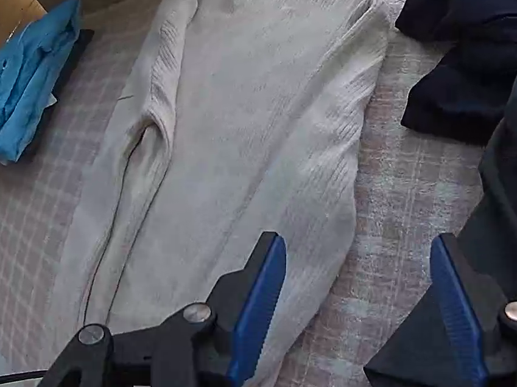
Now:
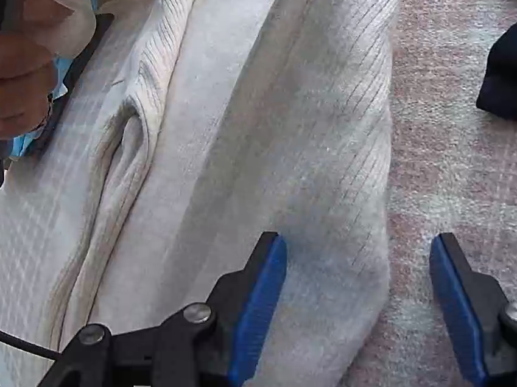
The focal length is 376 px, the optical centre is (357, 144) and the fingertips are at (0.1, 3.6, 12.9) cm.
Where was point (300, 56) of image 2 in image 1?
[287, 87]
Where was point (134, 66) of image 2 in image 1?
[144, 85]
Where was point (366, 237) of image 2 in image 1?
[341, 210]
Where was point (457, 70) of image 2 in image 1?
[389, 101]
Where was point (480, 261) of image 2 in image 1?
[404, 210]
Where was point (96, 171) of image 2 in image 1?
[118, 172]
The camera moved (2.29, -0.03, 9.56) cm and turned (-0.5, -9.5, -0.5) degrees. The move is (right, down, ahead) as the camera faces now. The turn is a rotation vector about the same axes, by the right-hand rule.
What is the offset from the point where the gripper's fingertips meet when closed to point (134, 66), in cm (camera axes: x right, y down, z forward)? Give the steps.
Match in image 1: (144, 85)
Lens distortion: large, but it has little effect on this depth
With the camera's turn undone = (144, 85) rotated by (0.5, 9.5, 0.5) degrees = (220, 85)
Shift in x = 220 − 134 = 86 px
Pixels from centre = 220 − 357 = -137 px
Depth = (focal length × move right − pixels from centre × move ahead) / shift = (376 × 2.29 − (-137) × 9.56) / 86 = (861.04 − (-1309.72)) / 86 = 2170.76 / 86 = 25.2 cm
Right of the camera ≈ -17.4 cm
Down from the camera ≈ -6.1 cm
From the fingertips = (right, down, depth) − fingertips = (-17.4, -6.1, 25.2) − (0.1, 3.6, 12.9) = (-17.5, -9.7, 12.3) cm
Between the fingers? no
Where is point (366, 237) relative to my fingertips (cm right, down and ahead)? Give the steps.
Match in image 1: (341, 210)
Lens distortion: small
With the camera's turn undone = (341, 210) rotated by (0.5, 9.5, 0.5) degrees = (403, 207)
Shift in x = 403 − 366 = 37 px
Pixels from centre = 403 − 357 = 46 px
Depth = (focal length × move right − pixels from centre × move ahead) / shift = (376 × 2.29 − 46 × 9.56) / 37 = (861.04 − 439.76) / 37 = 421.28 / 37 = 11.4 cm
Right of the camera = (x − centre x) × depth / focal length = (366 − 357) × 11.4 / 376 = 0.3 cm
Down from the camera = (y − centre y) × depth / focal length = (237 − 144) × 11.4 / 376 = 2.8 cm
From the fingertips = (right, down, depth) − fingertips = (0.3, 2.8, 11.4) − (0.1, 3.6, 12.9) = (0.2, -0.8, -1.5) cm
Between the fingers? maybe
